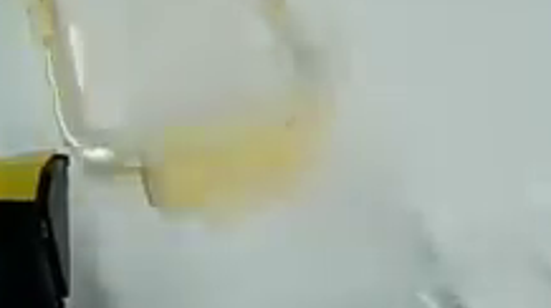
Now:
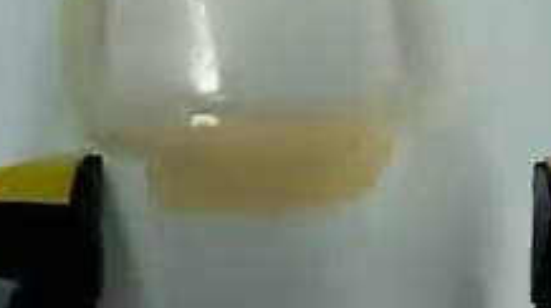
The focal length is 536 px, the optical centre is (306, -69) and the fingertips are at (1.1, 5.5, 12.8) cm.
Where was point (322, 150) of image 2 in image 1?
[257, 133]
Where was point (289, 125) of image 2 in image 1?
[228, 120]
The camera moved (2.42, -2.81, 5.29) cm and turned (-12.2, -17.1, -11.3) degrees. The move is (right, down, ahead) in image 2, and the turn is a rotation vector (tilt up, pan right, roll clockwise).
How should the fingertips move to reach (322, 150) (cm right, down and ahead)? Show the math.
In image 1: (257, 133)
Lens distortion: large, but it has little effect on this depth
Without the rotation = (257, 133) rotated by (12.2, 17.1, 11.3) degrees = (390, 14)
Parallax in y = 14 − 150 = -136 px
Pixels from centre = 14 − (-69) = 83 px
Depth = (focal length × move down − pixels from centre × move ahead) ÷ parallax = (536 × (-2.81) − 83 × 5.29) ÷ (-136) = (-1506.16 − 439.07) ÷ (-136) = -1945.23 ÷ (-136) = 14.3 cm
Right of the camera ≈ 0.4 cm
Down from the camera ≈ 6.2 cm
From the fingertips = (right, down, depth) − fingertips = (0.4, 6.2, 14.3) − (1.1, 5.5, 12.8) = (-0.7, 0.7, 1.5) cm
Between the fingers? no
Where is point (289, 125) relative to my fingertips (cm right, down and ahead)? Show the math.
In image 1: (228, 120)
Lens distortion: small
Without the rotation = (228, 120) rotated by (12.2, 17.1, 11.3) degrees = (366, -4)
Parallax in y = -4 − 125 = -129 px
Pixels from centre = -4 − (-69) = 65 px
Depth = (focal length × move down − pixels from centre × move ahead) ÷ parallax = (536 × (-2.81) − 65 × 5.29) ÷ (-129) = (-1506.16 − 343.85) ÷ (-129) = -1850.01 ÷ (-129) = 14.3 cm
Right of the camera ≈ -0.5 cm
Down from the camera ≈ 5.4 cm
From the fingertips = (right, down, depth) − fingertips = (-0.5, 5.4, 14.3) − (1.1, 5.5, 12.8) = (-1.6, -0.1, 1.5) cm
Between the fingers? no
